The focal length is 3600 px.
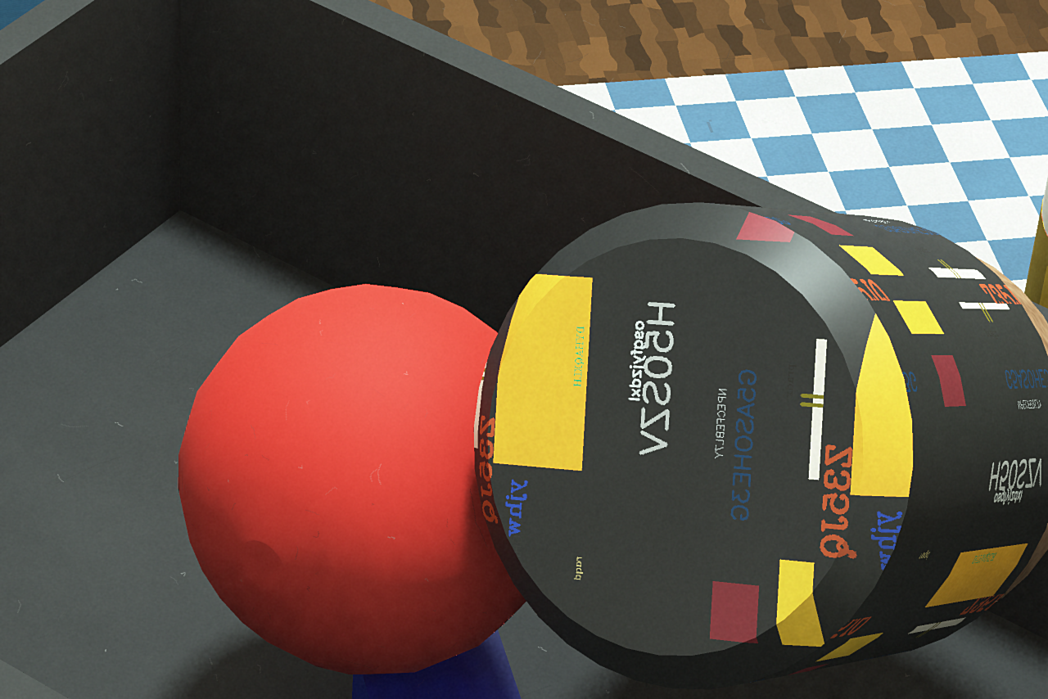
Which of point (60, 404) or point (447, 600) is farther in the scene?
point (60, 404)

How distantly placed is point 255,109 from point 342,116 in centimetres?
2.5

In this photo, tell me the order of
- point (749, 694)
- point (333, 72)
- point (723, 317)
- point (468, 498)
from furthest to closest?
point (333, 72), point (749, 694), point (468, 498), point (723, 317)

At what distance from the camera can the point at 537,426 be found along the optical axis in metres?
0.60

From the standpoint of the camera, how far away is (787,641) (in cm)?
58.1

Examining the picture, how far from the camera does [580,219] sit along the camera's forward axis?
733mm

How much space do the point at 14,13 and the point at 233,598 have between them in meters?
1.46

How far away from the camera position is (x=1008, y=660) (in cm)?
71.3

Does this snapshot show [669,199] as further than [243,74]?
No

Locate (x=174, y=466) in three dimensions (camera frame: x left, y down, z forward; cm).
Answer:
(7.2, 2.4, 74.1)

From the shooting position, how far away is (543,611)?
603 mm

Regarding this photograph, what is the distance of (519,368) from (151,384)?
0.18 meters

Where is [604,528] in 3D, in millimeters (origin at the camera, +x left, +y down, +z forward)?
(-13, 29, 593)

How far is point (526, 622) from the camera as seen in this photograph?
0.71m

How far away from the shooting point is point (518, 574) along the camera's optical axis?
604 millimetres

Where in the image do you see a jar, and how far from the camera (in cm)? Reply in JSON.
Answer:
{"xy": [763, 441], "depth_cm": 58.0}

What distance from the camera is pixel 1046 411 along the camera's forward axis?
24.75 inches

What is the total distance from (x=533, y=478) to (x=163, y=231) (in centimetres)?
22.1
